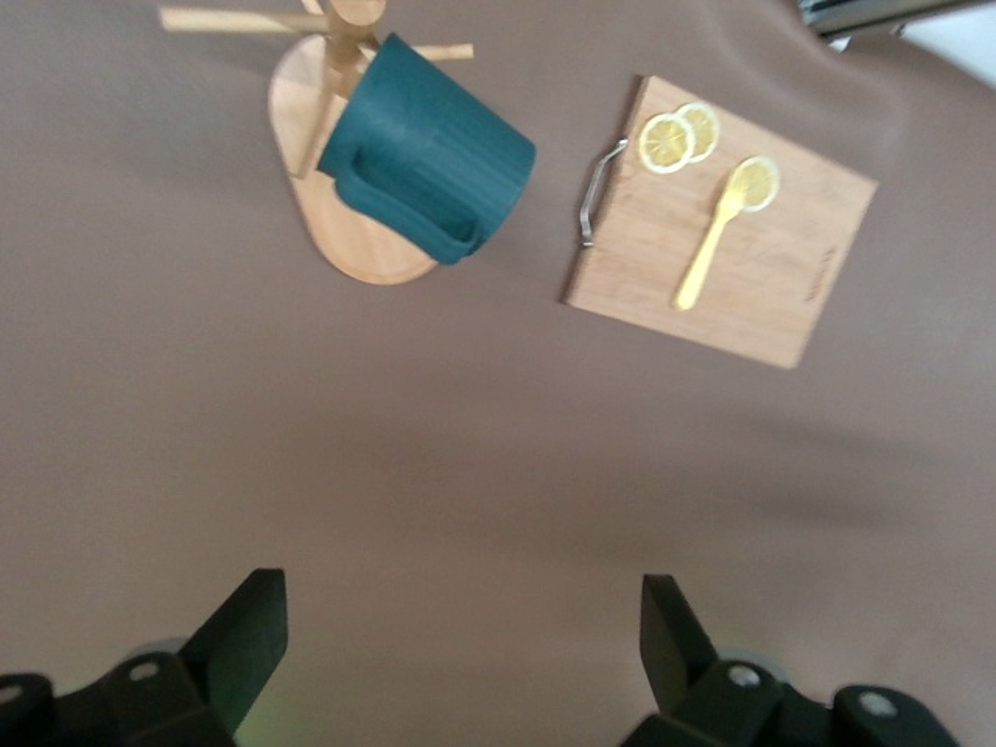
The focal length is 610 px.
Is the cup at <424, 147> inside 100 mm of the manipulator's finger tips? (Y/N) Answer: N
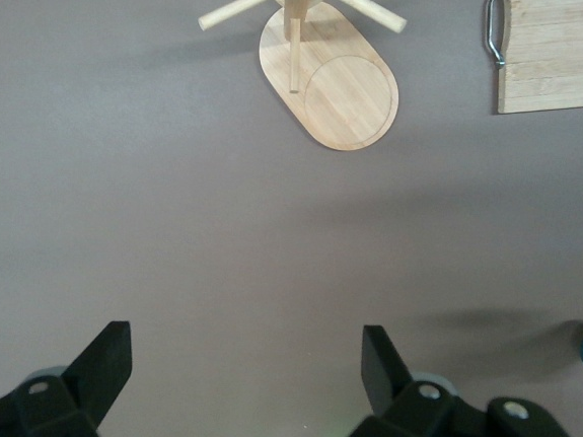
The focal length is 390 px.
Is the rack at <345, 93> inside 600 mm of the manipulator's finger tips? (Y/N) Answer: Y
